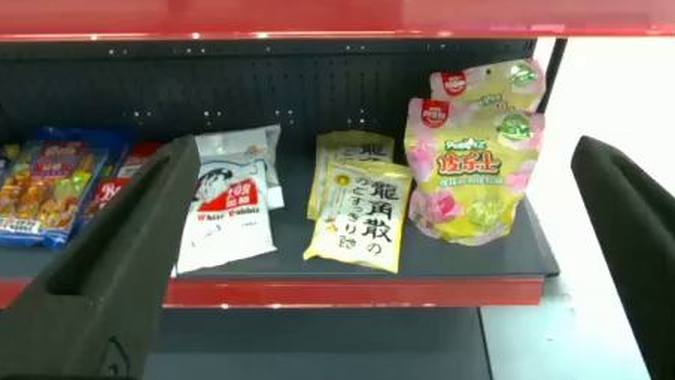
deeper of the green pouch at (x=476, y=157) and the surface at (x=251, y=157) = surface at (x=251, y=157)
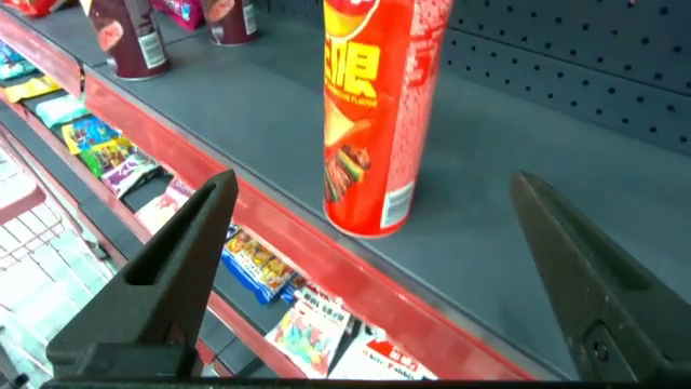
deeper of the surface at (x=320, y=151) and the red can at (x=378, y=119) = surface at (x=320, y=151)
